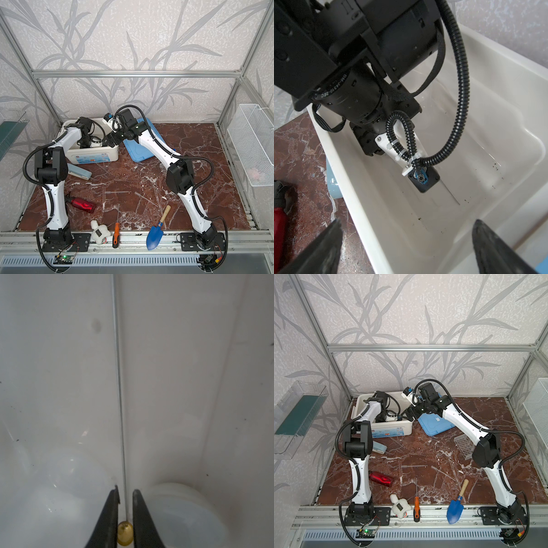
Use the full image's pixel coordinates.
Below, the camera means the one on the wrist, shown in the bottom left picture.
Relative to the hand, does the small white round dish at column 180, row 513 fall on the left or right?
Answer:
Right
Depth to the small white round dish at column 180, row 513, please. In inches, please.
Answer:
4.4 in
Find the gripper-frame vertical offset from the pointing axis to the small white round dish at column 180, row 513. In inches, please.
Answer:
Down 0.9 in
